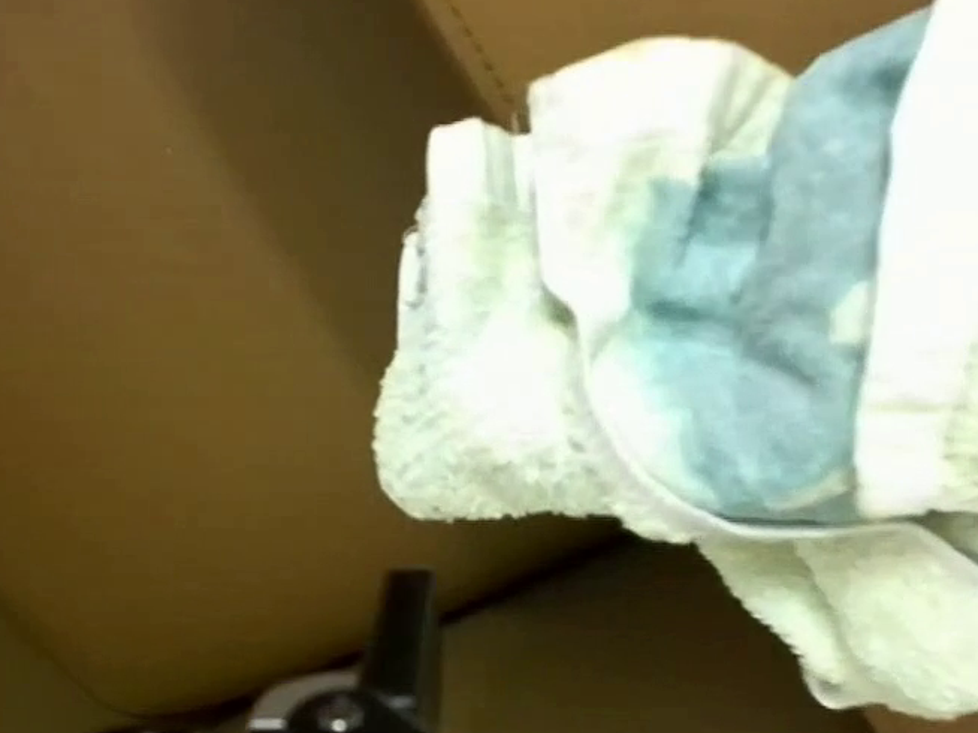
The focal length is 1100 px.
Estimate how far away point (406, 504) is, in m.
0.283
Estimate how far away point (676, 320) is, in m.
0.242
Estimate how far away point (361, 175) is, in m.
0.502
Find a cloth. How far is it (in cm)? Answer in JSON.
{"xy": [675, 367], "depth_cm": 23.9}
